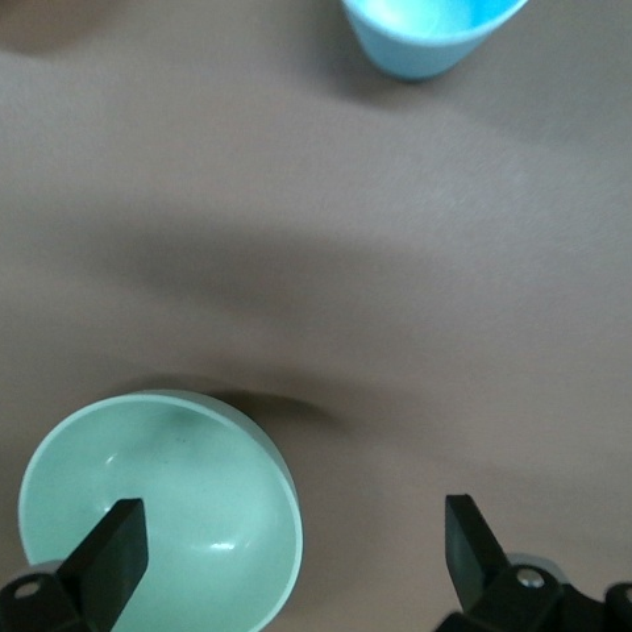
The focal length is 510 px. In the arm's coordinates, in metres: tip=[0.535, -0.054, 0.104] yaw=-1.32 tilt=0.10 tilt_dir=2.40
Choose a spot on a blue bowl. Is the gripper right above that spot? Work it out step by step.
Blue bowl: pixel (414, 40)
Spot straight below the gripper: (326, 396)
Gap right in the image ≈ 0.038 m
Gap up in the image ≈ 0.147 m
Image right, in the arm's axes = (cos(yaw), sin(yaw)) = (cos(-1.32), sin(-1.32)) = (0.248, -0.969)
Image up, in the arm's axes = (-sin(yaw), cos(yaw)) = (0.969, 0.248)
Move = gap right · image right + gap up · image up = 0.038 · (0.248, -0.969) + 0.147 · (0.969, 0.248) = (0.152, 0.000) m
Target = tip + move = (0.535, -0.054) + (0.152, 0.000) = (0.687, -0.054) m
Length of the move = √(0.152² + 0.000²) = 0.152 m
Lined up (within 0.02 m)? 0.152 ≥ 0.02, so no
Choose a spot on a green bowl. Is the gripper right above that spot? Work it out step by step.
Green bowl: pixel (212, 481)
Spot straight below the gripper: (326, 396)
Gap right in the image ≈ -0.061 m
Gap up in the image ≈ -0.045 m
Image right, in the arm's axes = (cos(yaw), sin(yaw)) = (cos(-1.32), sin(-1.32)) = (0.248, -0.969)
Image up, in the arm's axes = (-sin(yaw), cos(yaw)) = (0.969, 0.248)
Move = gap right · image right + gap up · image up = -0.061 · (0.248, -0.969) + (-0.045) · (0.969, 0.248) = (-0.059, 0.048) m
Target = tip + move = (0.535, -0.054) + (-0.059, 0.048) = (0.476, -0.006) m
Length of the move = √((-0.059)² + 0.048²) = 0.076 m
Lined up (within 0.02 m)? 0.076 ≥ 0.02, so no
